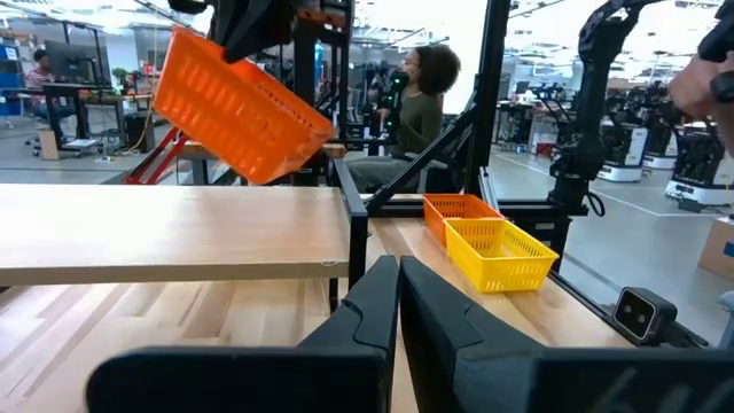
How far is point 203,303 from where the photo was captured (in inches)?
17.96

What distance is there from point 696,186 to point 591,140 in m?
4.62

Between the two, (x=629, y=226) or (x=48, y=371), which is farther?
(x=629, y=226)

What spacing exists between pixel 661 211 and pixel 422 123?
382.9 centimetres

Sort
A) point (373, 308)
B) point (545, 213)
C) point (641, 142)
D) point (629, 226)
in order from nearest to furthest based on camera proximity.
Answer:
point (373, 308)
point (545, 213)
point (629, 226)
point (641, 142)

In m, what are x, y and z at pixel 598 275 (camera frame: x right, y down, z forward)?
(1.607, 0.464, 2.592)

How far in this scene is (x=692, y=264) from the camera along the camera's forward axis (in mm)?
2823

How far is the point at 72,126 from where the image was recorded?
452.4 centimetres

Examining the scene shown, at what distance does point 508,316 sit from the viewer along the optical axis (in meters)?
0.46

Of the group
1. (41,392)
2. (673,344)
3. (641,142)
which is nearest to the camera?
(41,392)

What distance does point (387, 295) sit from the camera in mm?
77

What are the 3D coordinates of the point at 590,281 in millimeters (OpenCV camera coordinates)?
(1489, 485, 2491)

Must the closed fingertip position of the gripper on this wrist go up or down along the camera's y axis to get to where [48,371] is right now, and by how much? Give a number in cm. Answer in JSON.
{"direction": "down", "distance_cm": 12.9}

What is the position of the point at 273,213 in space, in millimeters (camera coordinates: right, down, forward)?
(-87, 4, 336)

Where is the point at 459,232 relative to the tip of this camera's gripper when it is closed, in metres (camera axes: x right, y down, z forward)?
(0.140, 0.019, 0.514)

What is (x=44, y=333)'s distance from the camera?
15.25 inches

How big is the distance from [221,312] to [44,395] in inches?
6.53

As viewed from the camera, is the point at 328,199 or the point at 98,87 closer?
the point at 328,199

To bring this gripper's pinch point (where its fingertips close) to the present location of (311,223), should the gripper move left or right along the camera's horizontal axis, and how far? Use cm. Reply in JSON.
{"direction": "left", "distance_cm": 6.0}

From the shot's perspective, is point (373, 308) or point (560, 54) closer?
point (373, 308)

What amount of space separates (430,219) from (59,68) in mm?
5240

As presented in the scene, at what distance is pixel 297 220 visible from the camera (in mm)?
322

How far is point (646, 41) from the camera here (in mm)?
4024

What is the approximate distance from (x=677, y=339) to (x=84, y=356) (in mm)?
632

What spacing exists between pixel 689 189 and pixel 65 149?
7.35m

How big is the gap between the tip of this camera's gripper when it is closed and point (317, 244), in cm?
17.2

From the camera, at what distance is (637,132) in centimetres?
498.4
